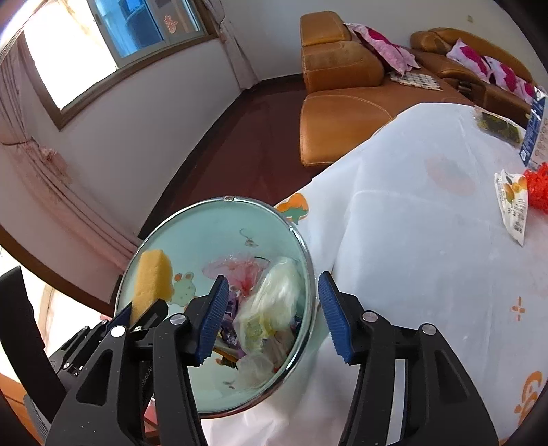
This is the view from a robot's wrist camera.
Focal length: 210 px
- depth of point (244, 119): 72.2 inches
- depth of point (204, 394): 6.3 inches
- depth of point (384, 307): 4.4 inches
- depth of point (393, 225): 5.6 inches
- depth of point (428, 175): 6.2 inches
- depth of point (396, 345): 2.4 inches
